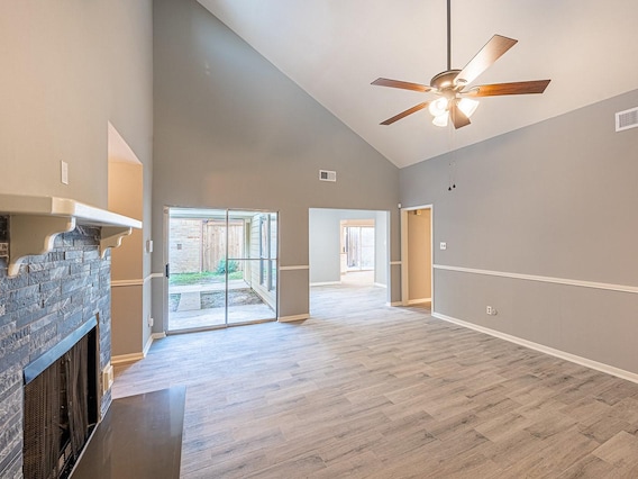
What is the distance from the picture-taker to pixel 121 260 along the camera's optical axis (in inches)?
150

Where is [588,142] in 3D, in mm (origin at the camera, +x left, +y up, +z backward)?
(-3241, 1167, -3255)

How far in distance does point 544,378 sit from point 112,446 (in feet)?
13.4

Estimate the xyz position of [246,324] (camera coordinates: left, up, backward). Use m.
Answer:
(1.28, -1.52, -5.17)

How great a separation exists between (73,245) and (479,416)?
340cm

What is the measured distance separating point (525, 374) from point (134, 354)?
4786 mm

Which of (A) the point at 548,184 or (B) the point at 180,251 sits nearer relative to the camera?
(A) the point at 548,184

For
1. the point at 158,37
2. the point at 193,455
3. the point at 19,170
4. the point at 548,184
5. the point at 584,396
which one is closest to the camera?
the point at 19,170

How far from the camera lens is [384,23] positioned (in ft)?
11.7

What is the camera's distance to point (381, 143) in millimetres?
5851

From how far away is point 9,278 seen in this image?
1300 mm

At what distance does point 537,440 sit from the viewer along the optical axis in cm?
211

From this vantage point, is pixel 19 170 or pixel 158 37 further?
pixel 158 37

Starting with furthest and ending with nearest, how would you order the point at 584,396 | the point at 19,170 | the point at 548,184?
the point at 548,184 > the point at 584,396 > the point at 19,170

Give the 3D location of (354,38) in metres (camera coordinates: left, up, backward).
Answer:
(-0.51, 2.81, -3.97)

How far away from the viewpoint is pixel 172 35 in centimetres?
462

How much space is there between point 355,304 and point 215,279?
3.19 metres

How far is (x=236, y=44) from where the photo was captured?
16.4 ft

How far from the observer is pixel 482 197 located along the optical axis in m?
4.55

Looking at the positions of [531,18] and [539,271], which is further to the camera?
[539,271]

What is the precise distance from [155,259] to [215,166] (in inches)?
68.9

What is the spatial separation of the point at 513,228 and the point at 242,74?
5.11m

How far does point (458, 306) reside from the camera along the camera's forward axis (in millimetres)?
5021
